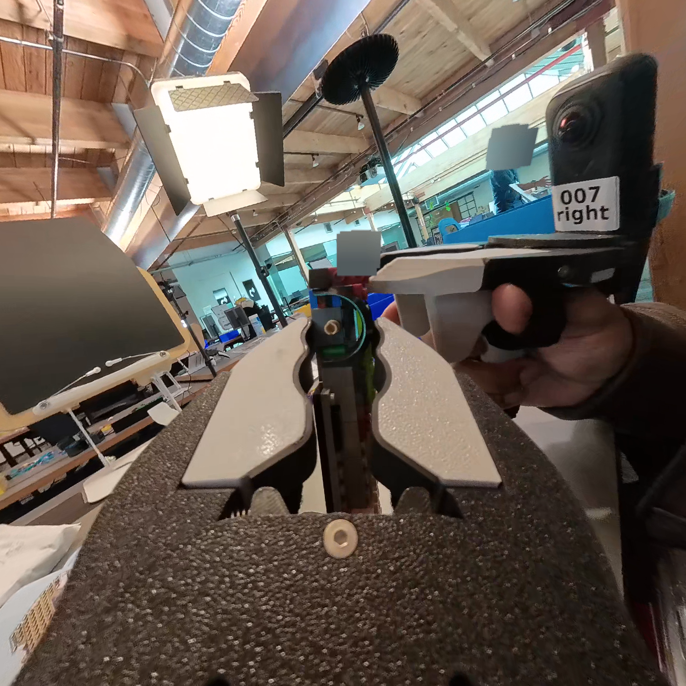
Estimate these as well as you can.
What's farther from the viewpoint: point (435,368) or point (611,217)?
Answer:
Point (611,217).
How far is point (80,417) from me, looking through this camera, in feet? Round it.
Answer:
10 ft.
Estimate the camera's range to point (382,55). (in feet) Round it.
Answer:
4 ft.
